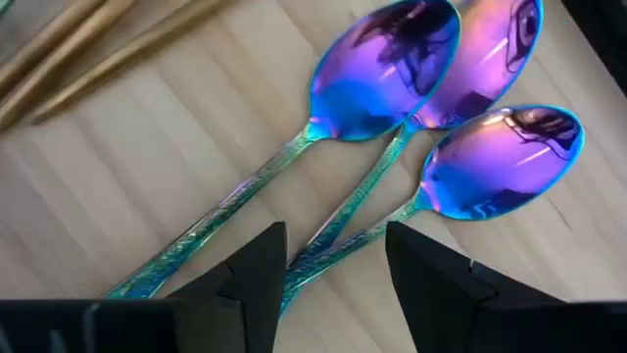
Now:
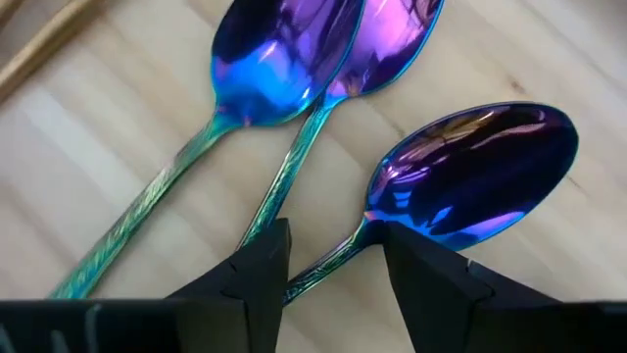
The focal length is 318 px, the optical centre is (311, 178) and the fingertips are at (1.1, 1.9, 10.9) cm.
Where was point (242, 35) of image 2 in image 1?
[344, 61]
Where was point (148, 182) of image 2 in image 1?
[244, 177]
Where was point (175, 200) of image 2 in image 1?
[266, 195]
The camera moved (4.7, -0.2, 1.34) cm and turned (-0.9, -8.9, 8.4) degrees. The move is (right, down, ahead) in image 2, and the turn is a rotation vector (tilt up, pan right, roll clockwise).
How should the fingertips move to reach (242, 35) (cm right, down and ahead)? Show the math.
Same point in image 1: (344, 61)
Lens distortion: small
Without the rotation = (344, 61) rotated by (0.9, 8.9, -8.4) degrees = (377, 45)
Shift in x = 377 - 242 = 135 px
Pixels from centre = 377 - 311 = 66 px
Depth = (focal length * move right - pixels from centre * move ahead) / shift = (318 * 4.7 - 66 * 1.34) / 135 = (1494.6 - 88.44) / 135 = 1406.16 / 135 = 10.4 cm
Right of the camera = (x - centre x) * depth / focal length = (242 - 311) * 10.4 / 318 = -2.3 cm
Down from the camera = (y - centre y) * depth / focal length = (35 - 178) * 10.4 / 318 = -4.7 cm
Offset = (right, down, depth) - fingertips = (-2.3, -4.7, 10.4) - (1.1, 1.9, 10.9) = (-3.4, -6.6, -0.5) cm
Is that point where the fingertips would close? no
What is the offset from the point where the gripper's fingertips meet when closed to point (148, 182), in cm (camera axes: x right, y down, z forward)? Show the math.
Same point in image 1: (244, 177)
Lens distortion: small
Without the rotation = (244, 177) rotated by (0.9, 8.9, -8.4) degrees = (294, 178)
Shift in x = 294 - 148 = 146 px
Pixels from centre = 294 - 311 = -17 px
Depth = (focal length * move right - pixels from centre * move ahead) / shift = (318 * 4.7 - (-17) * 1.34) / 146 = (1494.6 - (-22.78)) / 146 = 1517.38 / 146 = 10.4 cm
Right of the camera = (x - centre x) * depth / focal length = (148 - 311) * 10.4 / 318 = -5.3 cm
Down from the camera = (y - centre y) * depth / focal length = (182 - 178) * 10.4 / 318 = 0.1 cm
Offset = (right, down, depth) - fingertips = (-5.3, 0.1, 10.4) - (1.1, 1.9, 10.9) = (-6.4, -1.8, -0.5) cm
Is that point where the fingertips would close? no
